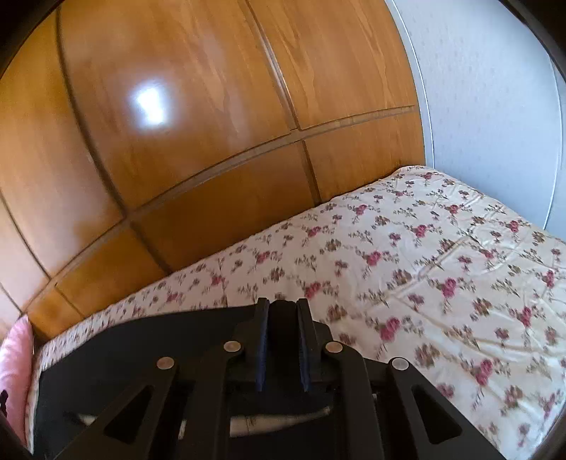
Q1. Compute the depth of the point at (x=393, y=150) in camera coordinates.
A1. 19.2 in or so.

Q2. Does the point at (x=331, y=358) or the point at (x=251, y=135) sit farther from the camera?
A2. Probably the point at (x=251, y=135).

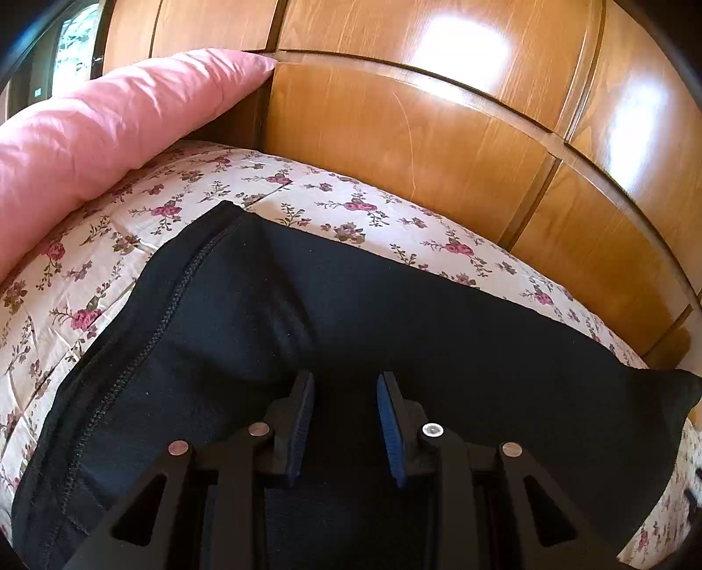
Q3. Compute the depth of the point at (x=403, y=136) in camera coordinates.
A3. 10.5 in or so.

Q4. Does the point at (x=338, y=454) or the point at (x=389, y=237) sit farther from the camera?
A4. Probably the point at (x=389, y=237).

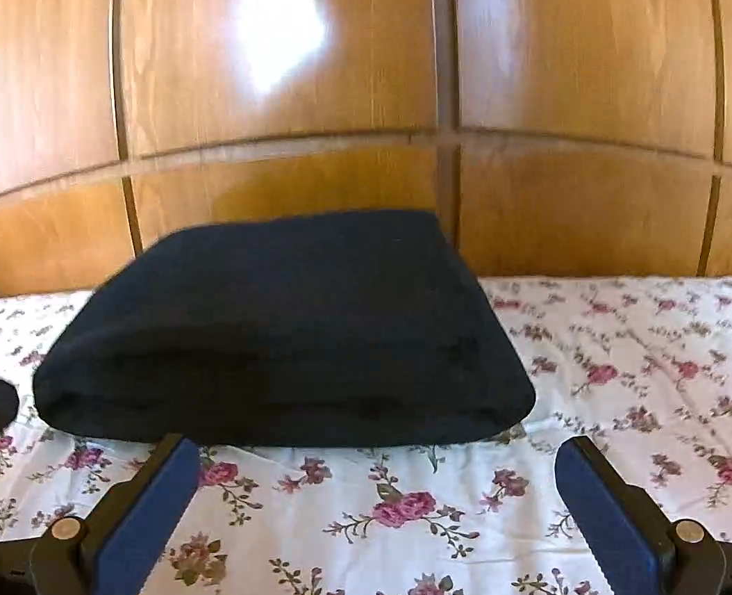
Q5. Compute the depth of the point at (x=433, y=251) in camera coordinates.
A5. 11.7 in or so.

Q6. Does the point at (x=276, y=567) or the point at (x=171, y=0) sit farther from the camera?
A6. Probably the point at (x=171, y=0).

